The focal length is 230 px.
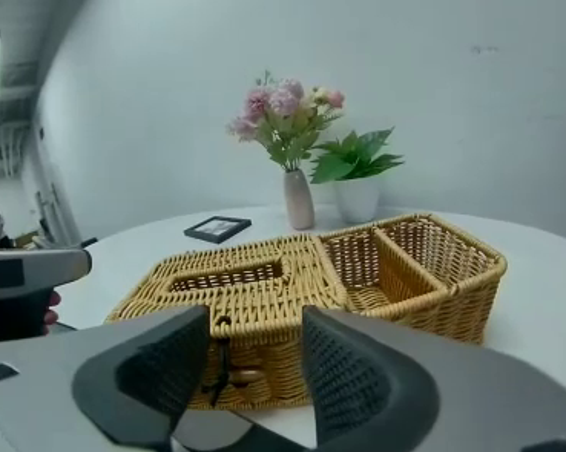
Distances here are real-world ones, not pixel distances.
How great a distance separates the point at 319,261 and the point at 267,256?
0.173 feet

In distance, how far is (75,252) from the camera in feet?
0.47

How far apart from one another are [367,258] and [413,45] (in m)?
0.51

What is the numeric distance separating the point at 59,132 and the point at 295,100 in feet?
7.97

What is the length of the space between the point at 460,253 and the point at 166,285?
0.29 metres

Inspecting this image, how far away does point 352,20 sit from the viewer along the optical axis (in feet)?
1.42

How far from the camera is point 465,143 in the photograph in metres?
0.46

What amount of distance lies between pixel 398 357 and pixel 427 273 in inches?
5.59

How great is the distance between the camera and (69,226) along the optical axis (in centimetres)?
207.7

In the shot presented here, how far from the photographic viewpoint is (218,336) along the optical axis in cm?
14.2

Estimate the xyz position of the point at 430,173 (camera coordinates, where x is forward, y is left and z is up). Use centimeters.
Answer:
(51.6, -36.0, 11.5)

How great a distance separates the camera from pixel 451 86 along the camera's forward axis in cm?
41.6

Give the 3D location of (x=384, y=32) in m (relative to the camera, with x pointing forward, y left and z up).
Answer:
(0.420, -0.257, 0.440)

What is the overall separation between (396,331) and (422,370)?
0.03 m

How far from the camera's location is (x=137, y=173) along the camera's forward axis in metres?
1.02

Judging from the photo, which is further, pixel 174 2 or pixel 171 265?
pixel 174 2

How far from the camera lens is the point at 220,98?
2.180 ft

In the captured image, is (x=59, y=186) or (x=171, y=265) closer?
(x=171, y=265)

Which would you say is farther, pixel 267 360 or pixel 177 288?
pixel 177 288

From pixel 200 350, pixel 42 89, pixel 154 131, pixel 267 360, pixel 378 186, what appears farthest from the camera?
pixel 42 89

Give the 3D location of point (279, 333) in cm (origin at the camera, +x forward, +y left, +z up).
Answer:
(14.4, 0.1, -6.8)

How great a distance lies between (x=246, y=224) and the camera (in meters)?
0.59

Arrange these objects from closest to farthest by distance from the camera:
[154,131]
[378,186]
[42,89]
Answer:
[378,186] → [154,131] → [42,89]
